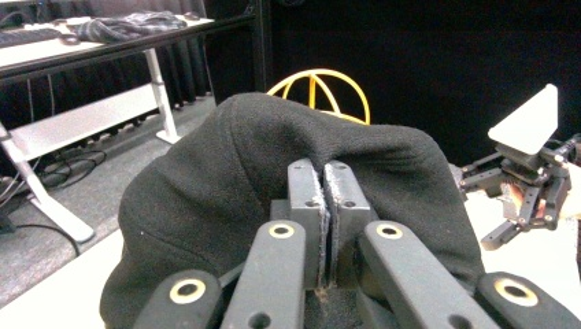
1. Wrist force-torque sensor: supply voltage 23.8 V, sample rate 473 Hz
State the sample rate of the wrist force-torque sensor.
473 Hz.
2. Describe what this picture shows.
A robot gripper with its jaws together is in front of a dark piece of cloth on a white surface, with a yellow curved object behind it, a desk on the left and another mechanical arm on the right.
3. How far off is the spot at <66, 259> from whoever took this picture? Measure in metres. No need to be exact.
1.18 metres.
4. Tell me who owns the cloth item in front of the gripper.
Can't tell from the photo.
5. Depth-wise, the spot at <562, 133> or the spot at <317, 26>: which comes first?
The spot at <562, 133>.
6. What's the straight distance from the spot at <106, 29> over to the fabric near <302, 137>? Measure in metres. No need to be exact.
1.18 metres.
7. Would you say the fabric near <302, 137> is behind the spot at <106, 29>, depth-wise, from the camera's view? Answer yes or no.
No.
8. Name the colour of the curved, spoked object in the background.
Yellow.
